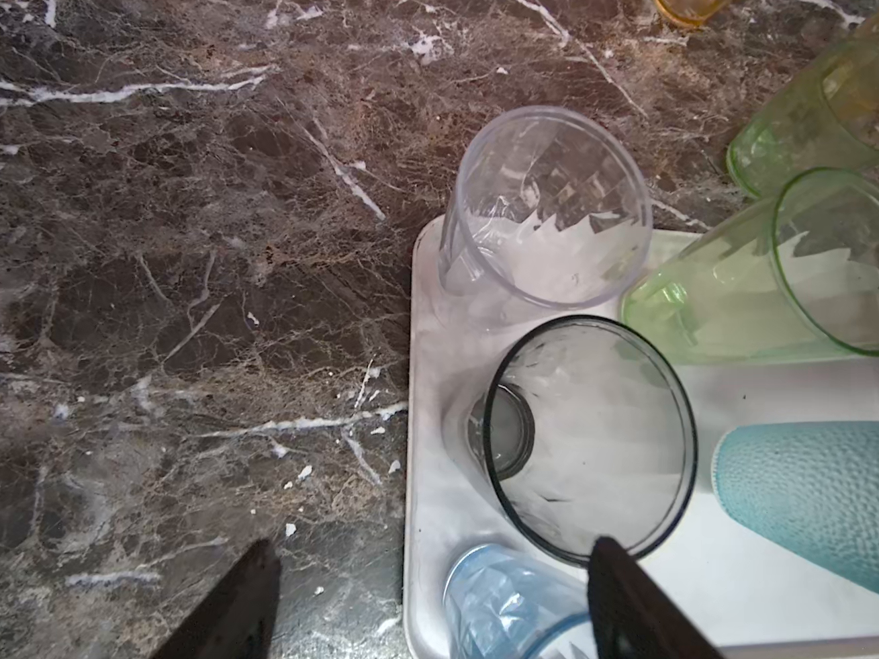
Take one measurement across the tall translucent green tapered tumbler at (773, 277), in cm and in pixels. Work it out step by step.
True size ≈ 7.8 cm
Edges: (769, 198), (779, 361)
Apparent size = √((779 - 769)² + (361 - 198)²) = 163 px
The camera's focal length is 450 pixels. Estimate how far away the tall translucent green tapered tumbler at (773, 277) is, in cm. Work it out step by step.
Depth = focal length × true size / apparent size = 450 × 7.8 / 163 = 21.5 cm
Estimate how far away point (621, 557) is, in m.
0.085
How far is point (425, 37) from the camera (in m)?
0.363
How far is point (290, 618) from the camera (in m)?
0.261
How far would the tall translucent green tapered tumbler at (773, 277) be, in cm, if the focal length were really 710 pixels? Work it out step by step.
Depth = focal length × true size / apparent size = 710 × 7.8 / 163 = 34.0 cm
